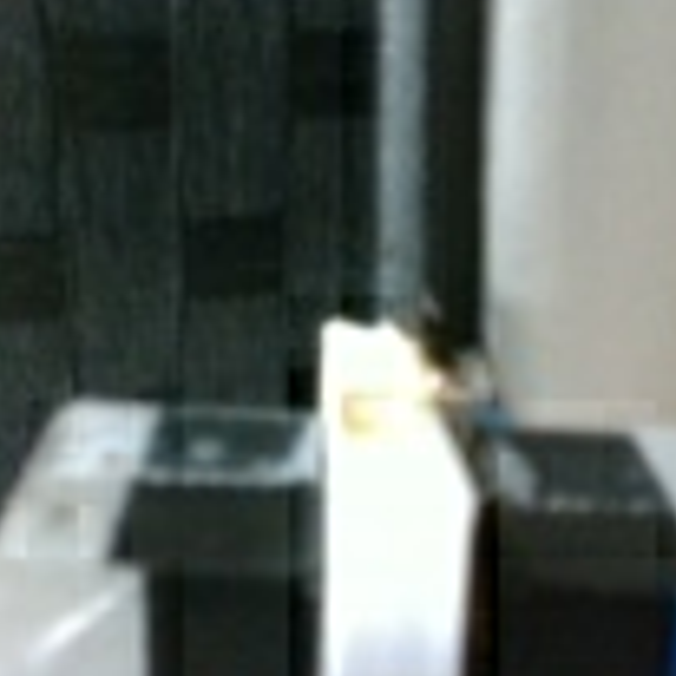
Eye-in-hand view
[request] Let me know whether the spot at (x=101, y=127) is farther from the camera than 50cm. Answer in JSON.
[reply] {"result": false}
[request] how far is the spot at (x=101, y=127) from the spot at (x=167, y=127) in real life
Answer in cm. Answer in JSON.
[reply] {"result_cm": 2.0}
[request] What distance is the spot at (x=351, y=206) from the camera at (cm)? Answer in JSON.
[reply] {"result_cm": 34.0}
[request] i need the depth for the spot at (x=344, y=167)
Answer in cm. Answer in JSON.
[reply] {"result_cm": 33.4}
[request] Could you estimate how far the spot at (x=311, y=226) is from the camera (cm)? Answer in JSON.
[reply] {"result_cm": 33.9}
